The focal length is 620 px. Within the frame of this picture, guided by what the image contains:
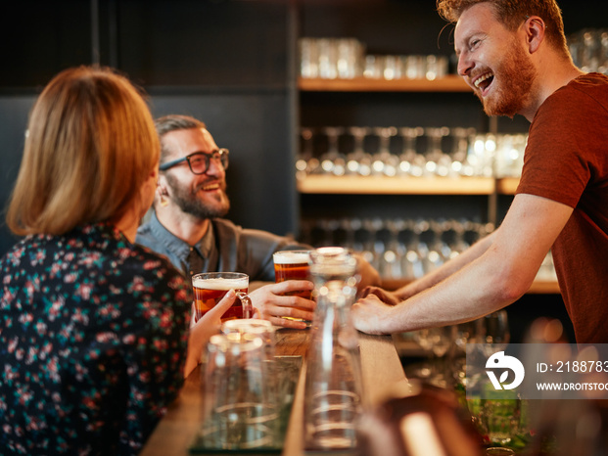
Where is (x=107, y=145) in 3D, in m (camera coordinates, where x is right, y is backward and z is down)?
(-0.30, -0.96, -0.13)

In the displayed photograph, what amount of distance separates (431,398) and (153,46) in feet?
11.1

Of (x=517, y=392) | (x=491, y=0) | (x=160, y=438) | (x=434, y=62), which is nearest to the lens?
(x=160, y=438)

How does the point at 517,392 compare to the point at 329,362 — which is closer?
the point at 329,362

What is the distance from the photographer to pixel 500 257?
121cm

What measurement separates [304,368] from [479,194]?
252 centimetres

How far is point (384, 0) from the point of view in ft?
11.4

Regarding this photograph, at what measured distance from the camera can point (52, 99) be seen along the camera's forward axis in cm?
98

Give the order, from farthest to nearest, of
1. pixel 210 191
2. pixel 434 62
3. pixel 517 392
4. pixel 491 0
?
pixel 434 62 → pixel 210 191 → pixel 491 0 → pixel 517 392

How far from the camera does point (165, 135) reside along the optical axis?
91.3 inches

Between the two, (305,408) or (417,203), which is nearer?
(305,408)

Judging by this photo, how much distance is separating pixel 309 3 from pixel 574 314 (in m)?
2.56

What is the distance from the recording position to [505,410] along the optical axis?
110cm

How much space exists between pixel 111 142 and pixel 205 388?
420mm

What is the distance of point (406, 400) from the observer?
2.14 feet

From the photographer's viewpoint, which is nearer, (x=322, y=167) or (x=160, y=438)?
(x=160, y=438)

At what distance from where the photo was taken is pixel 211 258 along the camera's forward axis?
228cm

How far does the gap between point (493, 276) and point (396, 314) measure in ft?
0.70

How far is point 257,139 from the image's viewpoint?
3517 mm

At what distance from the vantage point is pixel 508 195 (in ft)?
10.6

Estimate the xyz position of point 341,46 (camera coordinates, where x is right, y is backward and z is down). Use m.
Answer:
(0.19, -3.13, -0.92)

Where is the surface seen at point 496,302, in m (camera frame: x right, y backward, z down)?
(0.39, -1.23, 0.15)

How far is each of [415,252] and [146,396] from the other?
2.45 metres
